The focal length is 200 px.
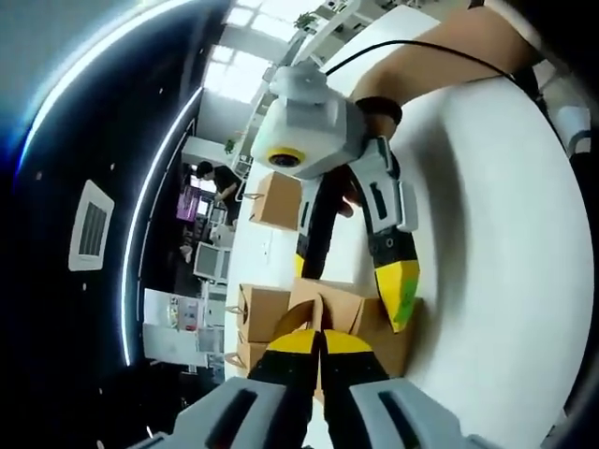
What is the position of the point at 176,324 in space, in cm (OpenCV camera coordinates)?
(-264.0, 160.4, 285.7)

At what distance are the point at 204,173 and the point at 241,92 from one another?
3.466m

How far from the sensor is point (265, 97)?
142.06 inches

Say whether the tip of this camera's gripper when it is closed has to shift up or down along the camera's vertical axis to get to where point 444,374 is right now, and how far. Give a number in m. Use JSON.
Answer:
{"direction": "down", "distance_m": 0.066}

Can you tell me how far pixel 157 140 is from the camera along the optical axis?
2703mm

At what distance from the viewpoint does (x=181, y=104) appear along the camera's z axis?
2976 mm

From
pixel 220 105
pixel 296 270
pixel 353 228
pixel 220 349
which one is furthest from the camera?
pixel 220 105

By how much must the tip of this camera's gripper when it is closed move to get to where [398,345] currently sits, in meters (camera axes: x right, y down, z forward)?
(0.074, 0.039, 0.016)

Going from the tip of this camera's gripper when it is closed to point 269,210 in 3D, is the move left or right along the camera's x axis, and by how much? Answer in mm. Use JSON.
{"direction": "left", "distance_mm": 78}

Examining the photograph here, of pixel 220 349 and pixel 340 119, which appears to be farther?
pixel 220 349

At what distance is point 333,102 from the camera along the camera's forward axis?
0.111 metres

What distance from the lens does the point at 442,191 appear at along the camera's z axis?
0.521 ft

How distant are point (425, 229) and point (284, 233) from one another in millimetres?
330

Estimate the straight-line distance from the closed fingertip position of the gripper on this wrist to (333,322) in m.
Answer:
0.020

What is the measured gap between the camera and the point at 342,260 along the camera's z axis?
0.266m

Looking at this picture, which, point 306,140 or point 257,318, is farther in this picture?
point 257,318

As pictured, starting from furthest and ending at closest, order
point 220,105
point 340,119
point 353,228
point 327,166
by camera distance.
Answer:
point 220,105 > point 353,228 > point 327,166 > point 340,119

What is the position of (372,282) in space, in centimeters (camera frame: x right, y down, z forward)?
(6.5, 4.7, 21.5)

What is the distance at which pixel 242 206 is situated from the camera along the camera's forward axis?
1.020 metres

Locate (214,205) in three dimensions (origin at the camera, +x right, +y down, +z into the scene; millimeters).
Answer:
(-1637, -575, 2928)

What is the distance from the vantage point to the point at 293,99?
4.03 inches

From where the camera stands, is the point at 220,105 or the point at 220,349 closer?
the point at 220,349

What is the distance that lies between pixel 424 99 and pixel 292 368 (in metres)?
0.303

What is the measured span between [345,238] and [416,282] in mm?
160

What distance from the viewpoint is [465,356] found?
104mm

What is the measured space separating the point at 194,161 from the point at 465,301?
6285mm

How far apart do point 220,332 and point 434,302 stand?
328.1 centimetres
